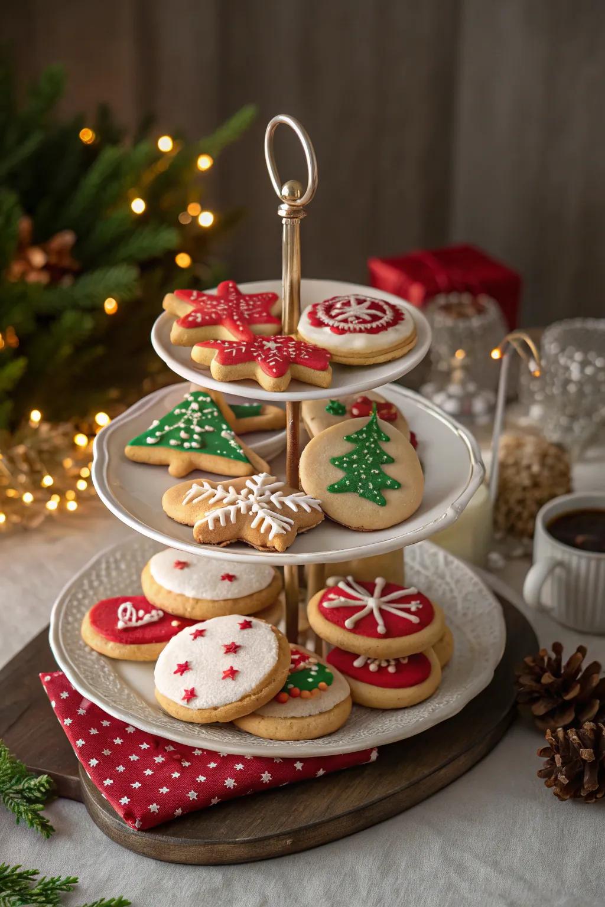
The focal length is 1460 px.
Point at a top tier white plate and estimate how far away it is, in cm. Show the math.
Position in the image: (298, 388)
Edge pixels: (159, 355), (429, 345)
Size in the image = √((429 - 159)² + (355 - 345)²) = 270 px
Physical size ≈ 14.5 cm
Distance from the camera = focal length × physical size / size in the image = 1460 × 14.5 / 270 = 78.4 cm
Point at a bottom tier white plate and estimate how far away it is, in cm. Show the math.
Position in the image: (228, 739)
Edge pixels: (57, 658), (500, 658)
Size in the image = 500 - 57 = 443 px
Physical size ≈ 25.9 cm
Distance from the camera = focal length × physical size / size in the image = 1460 × 25.9 / 443 = 85.4 cm
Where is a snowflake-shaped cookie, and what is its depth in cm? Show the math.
Position in the image: (244, 511)
Edge pixels: (162, 505), (322, 516)
Size in the image = √((322 - 162)² + (516 - 505)²) = 160 px
Physical size ≈ 8.5 cm
Distance from the camera = focal length × physical size / size in the image = 1460 × 8.5 / 160 = 77.6 cm
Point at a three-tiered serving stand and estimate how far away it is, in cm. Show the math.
Position in the image: (309, 546)
Edge pixels: (241, 750), (305, 133)
Size in the image = √((305 - 241)² + (750 - 133)²) = 620 px
Physical size ≈ 34.9 cm
Distance from the camera = focal length × physical size / size in the image = 1460 × 34.9 / 620 = 82.2 cm
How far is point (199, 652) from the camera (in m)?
0.808
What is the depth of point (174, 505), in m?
0.788
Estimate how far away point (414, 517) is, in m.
0.793
